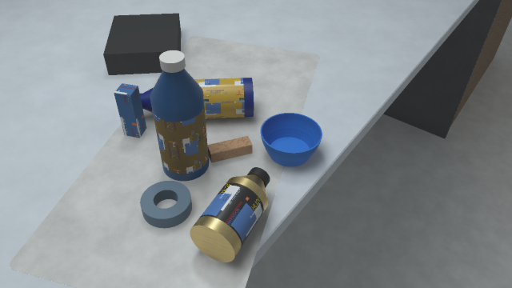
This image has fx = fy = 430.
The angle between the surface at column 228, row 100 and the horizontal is 61°.
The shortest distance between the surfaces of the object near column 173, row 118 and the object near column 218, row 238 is 6.2 centimeters.
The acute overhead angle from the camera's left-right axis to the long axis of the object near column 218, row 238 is 63°.
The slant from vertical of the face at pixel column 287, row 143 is 90°.
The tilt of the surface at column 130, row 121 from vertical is 0°.
